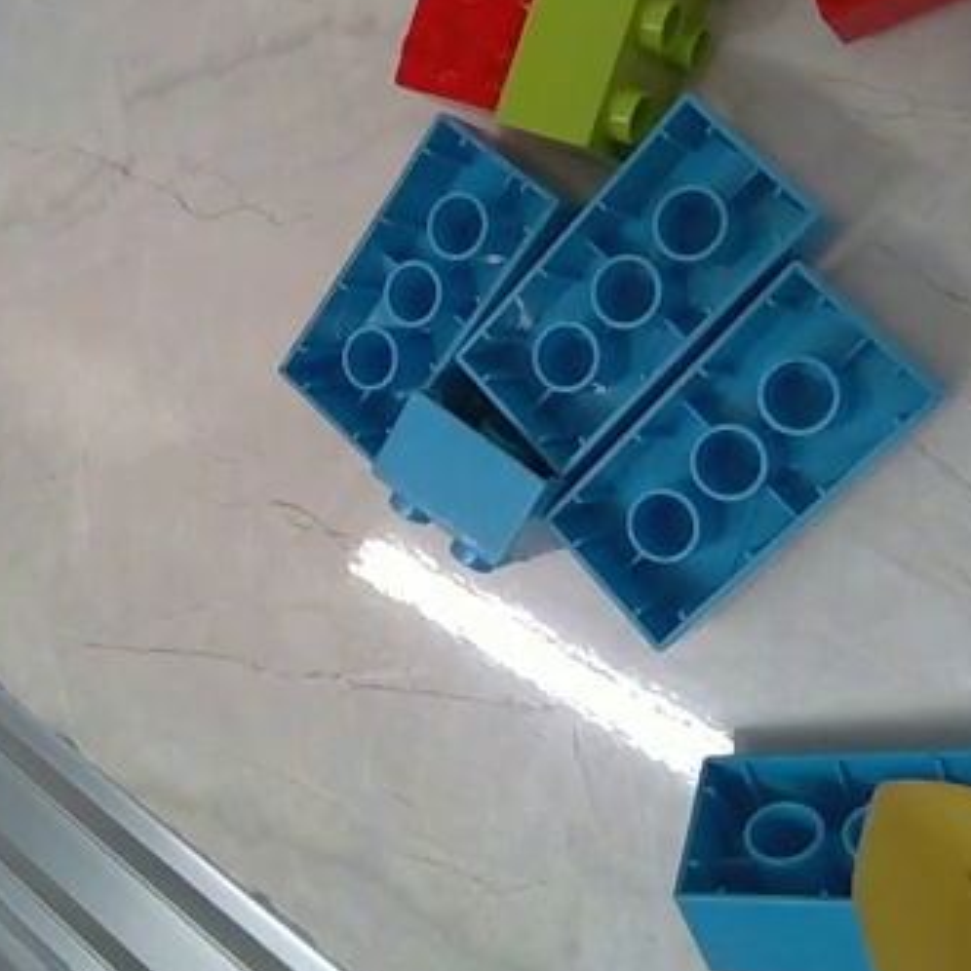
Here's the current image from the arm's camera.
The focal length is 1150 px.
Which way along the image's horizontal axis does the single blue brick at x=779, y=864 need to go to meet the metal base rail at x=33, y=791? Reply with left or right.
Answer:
left
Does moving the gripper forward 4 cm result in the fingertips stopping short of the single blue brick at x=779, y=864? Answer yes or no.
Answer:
Yes.
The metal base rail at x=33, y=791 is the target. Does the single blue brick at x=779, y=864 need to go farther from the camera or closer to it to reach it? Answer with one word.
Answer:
farther
